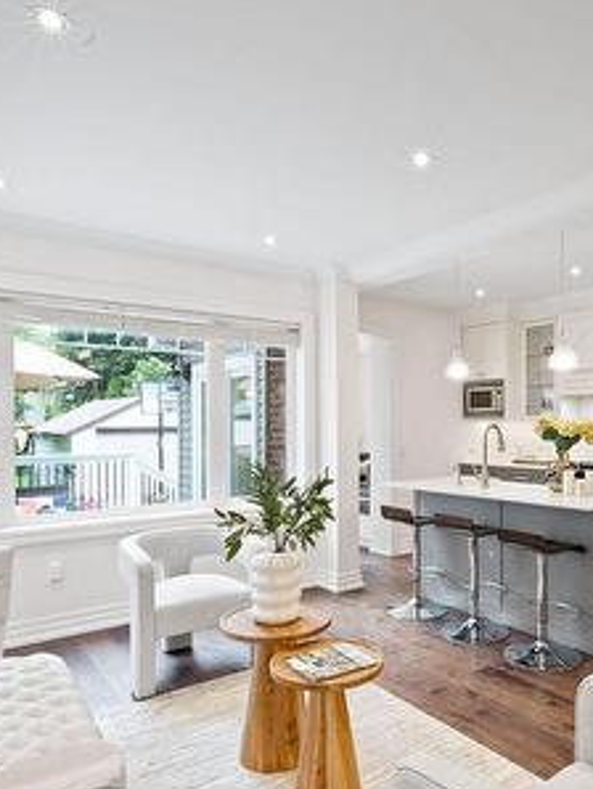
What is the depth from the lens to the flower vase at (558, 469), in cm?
393.4
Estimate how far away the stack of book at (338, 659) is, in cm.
220.1
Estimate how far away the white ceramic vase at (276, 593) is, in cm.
249.8
